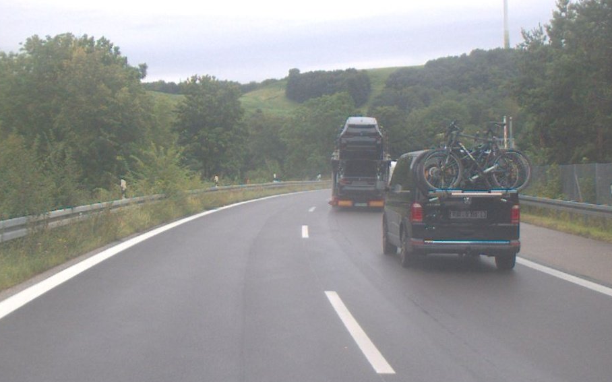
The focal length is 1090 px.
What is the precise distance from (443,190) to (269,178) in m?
63.7

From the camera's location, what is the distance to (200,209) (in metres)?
39.4

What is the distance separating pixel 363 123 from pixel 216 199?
22.4ft

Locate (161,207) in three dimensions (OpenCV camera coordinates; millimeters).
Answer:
(-4266, 455, 31933)

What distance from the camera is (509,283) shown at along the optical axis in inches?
604

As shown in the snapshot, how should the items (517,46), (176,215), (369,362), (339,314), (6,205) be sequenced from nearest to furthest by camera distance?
(369,362) → (339,314) → (6,205) → (176,215) → (517,46)

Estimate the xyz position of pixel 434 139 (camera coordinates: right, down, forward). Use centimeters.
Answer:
(194, -75, 1661)

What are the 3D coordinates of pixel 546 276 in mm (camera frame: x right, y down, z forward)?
(3569, 1213, 16441)

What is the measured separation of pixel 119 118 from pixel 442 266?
39303 mm

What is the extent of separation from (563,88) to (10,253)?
45.3 meters

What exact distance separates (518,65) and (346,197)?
3295 centimetres

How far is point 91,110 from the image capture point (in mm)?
54129

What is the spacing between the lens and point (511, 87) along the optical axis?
2942 inches

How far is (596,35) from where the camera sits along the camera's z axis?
40615 millimetres

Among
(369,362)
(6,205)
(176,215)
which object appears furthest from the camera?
(176,215)

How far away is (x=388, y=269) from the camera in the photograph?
16.9 metres

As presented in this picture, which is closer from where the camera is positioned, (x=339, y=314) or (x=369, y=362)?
(x=369, y=362)

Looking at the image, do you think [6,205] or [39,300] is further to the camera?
[6,205]

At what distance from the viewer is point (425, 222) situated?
55.3 ft

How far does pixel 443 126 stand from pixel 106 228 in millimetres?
9204

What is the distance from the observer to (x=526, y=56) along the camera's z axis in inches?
2915

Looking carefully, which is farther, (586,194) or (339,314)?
(586,194)

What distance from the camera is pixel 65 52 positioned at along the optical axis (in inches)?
2465
